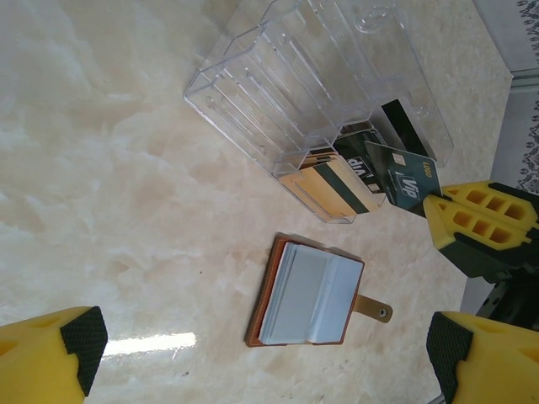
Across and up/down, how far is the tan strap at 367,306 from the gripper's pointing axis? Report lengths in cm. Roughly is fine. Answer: 12 centimetres right and 21 centimetres down.
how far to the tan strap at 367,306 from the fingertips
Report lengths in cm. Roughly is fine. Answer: 34 centimetres.
